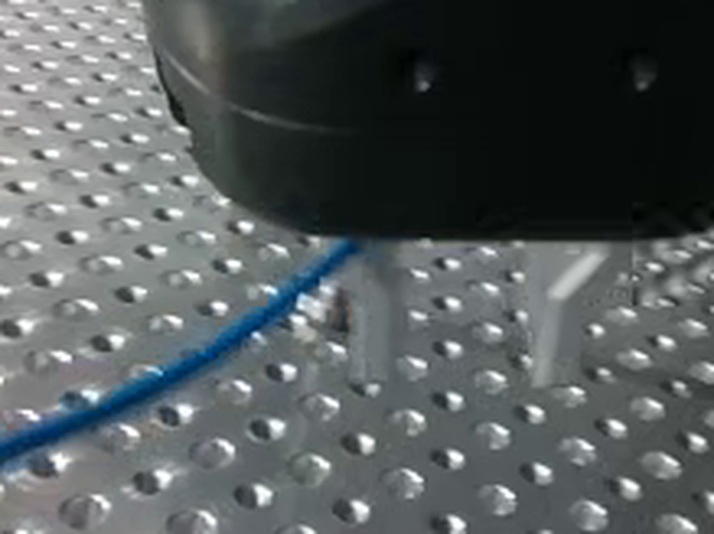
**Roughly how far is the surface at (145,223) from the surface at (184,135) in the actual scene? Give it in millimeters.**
~55 millimeters

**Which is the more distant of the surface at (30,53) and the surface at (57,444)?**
the surface at (30,53)

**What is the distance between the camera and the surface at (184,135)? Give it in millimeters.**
~320 millimeters

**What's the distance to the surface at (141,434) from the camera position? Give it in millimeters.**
~206 millimeters

